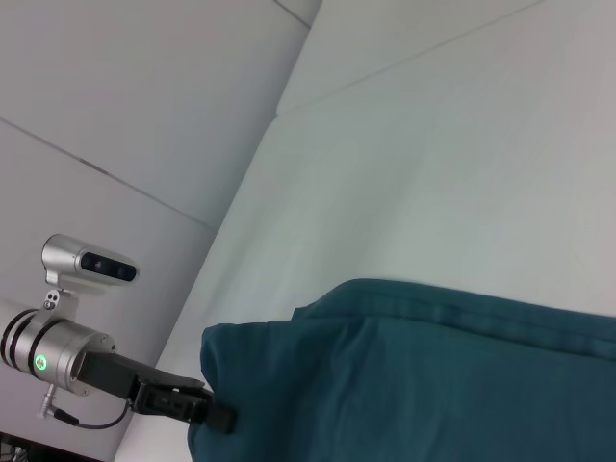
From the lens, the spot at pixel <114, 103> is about 1025 mm away.
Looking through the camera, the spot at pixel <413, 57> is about 653 mm away.
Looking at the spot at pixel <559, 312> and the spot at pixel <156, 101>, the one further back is the spot at pixel <156, 101>.
